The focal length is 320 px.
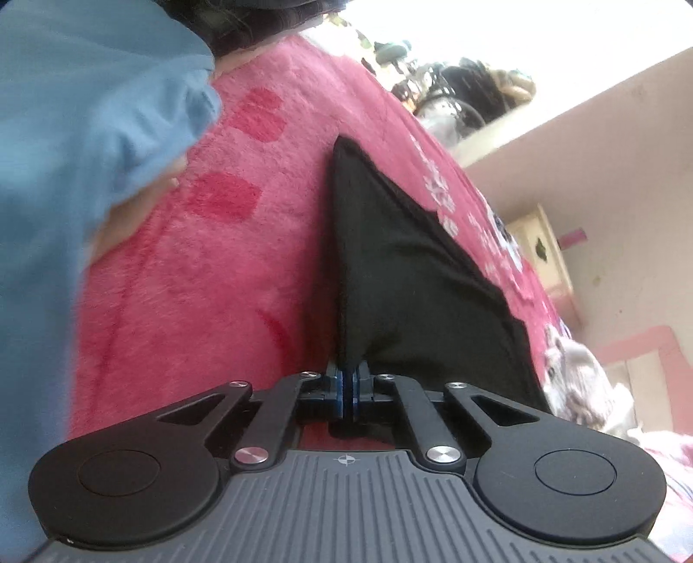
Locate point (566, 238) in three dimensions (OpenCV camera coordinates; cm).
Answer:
(105.3, -23.4, 130.0)

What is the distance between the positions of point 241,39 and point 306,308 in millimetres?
184

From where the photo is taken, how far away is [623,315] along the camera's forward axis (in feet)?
3.832

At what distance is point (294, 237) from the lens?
0.208 m

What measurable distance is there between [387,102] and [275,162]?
0.314m

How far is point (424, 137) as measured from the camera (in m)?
0.491

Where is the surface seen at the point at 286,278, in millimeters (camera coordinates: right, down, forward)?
(-37, -5, 191)

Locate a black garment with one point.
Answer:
(407, 269)

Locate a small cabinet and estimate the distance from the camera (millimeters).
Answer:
(542, 247), 1324 millimeters

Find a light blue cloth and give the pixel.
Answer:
[78,143]

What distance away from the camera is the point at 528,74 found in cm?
134.0

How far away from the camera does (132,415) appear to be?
103 millimetres

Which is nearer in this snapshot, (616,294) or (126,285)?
(126,285)

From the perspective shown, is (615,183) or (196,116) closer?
(196,116)

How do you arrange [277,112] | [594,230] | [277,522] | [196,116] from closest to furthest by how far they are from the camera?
[277,522], [196,116], [277,112], [594,230]

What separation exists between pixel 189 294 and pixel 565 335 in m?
1.115

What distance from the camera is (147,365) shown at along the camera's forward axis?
11.7 cm

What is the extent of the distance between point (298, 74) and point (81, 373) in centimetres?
32.9

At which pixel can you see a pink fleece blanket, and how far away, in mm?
(195, 277), 149 mm

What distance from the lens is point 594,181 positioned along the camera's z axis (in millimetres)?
1282

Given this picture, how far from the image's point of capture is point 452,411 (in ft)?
0.277
